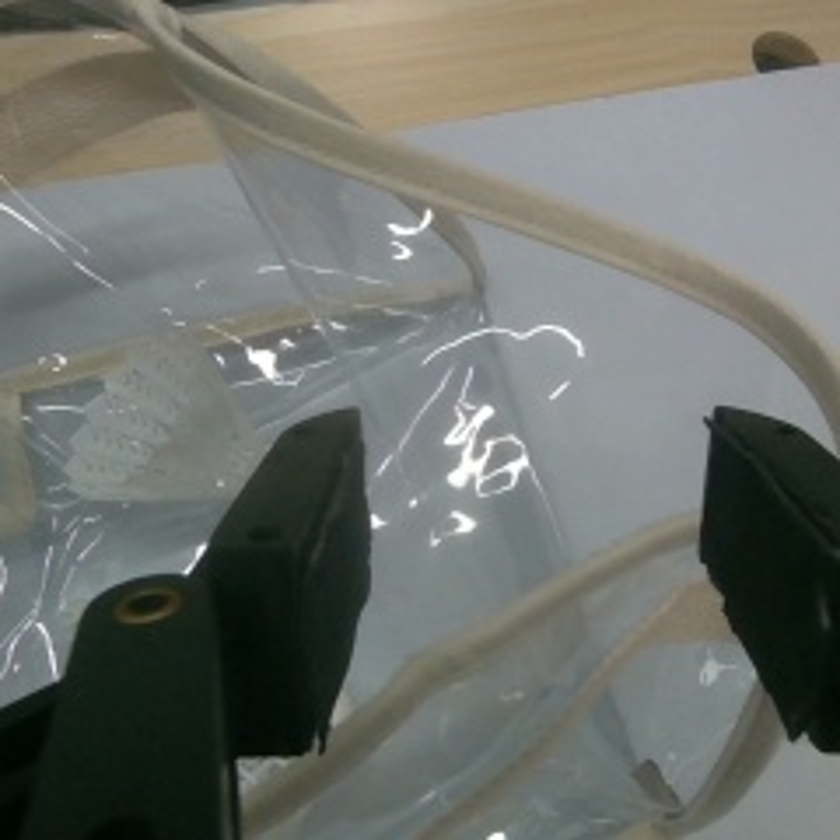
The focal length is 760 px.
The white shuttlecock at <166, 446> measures 57 millimetres across.
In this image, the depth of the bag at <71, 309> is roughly 311 millimetres.
